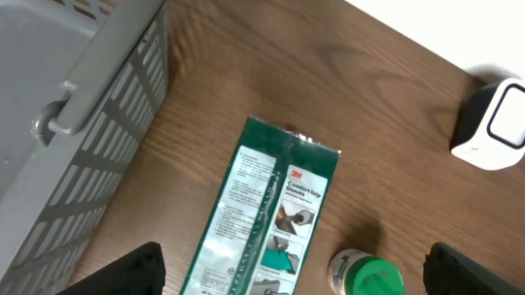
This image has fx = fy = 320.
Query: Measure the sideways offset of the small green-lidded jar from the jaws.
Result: right: 82 mm
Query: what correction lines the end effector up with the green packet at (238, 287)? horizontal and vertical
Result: left: 67 mm / down: 251 mm
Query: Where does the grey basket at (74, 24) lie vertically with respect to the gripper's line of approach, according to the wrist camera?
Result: up: 41 mm
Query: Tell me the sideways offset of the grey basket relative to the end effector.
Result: left: 263 mm
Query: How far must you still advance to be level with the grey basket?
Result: 329 mm
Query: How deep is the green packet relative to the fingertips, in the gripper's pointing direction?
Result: 199 mm
